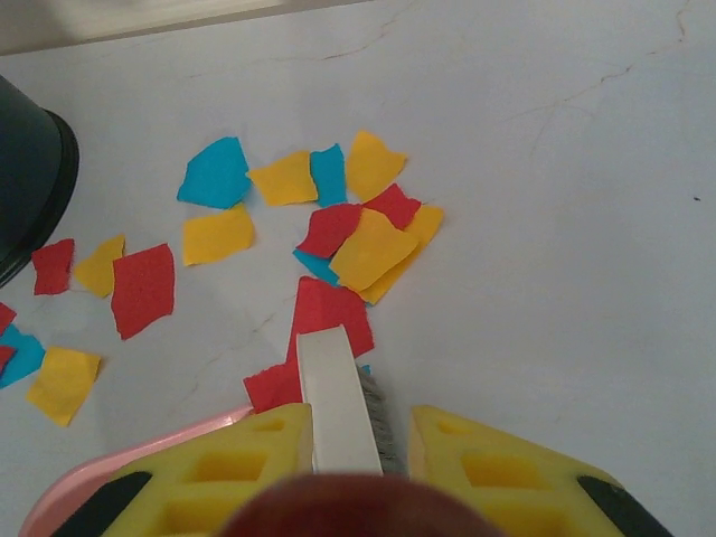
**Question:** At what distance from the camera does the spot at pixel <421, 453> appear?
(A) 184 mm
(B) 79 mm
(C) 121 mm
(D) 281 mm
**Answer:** (B)

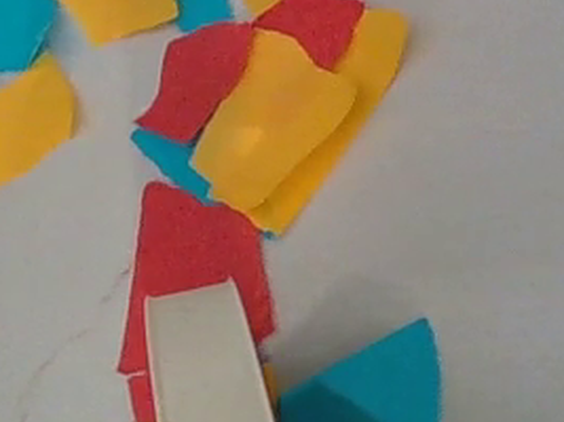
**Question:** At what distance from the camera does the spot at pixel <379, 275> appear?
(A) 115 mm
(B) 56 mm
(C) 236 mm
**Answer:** (C)

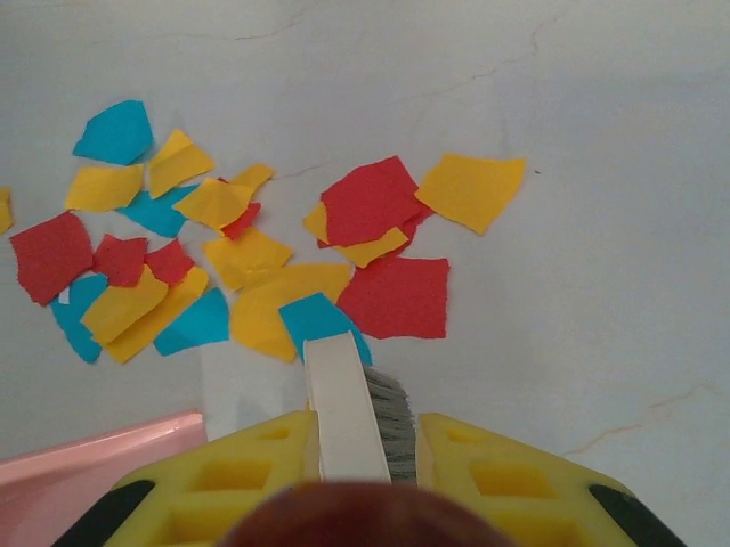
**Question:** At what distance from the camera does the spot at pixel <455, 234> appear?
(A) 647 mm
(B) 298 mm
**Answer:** (B)

